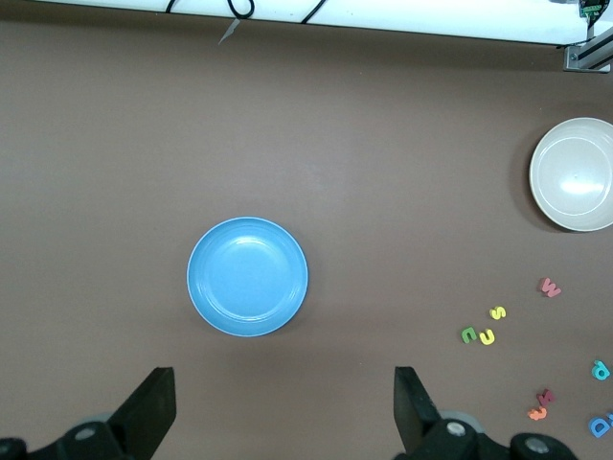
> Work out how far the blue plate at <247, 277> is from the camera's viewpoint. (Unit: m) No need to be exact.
Around 0.63 m
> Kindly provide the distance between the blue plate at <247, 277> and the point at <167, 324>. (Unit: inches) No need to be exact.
Around 6 in
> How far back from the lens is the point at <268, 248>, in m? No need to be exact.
Around 0.63 m
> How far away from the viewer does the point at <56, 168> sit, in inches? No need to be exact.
Around 24 in
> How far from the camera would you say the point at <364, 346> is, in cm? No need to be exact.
Around 64 cm
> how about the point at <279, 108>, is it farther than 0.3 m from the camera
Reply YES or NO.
YES
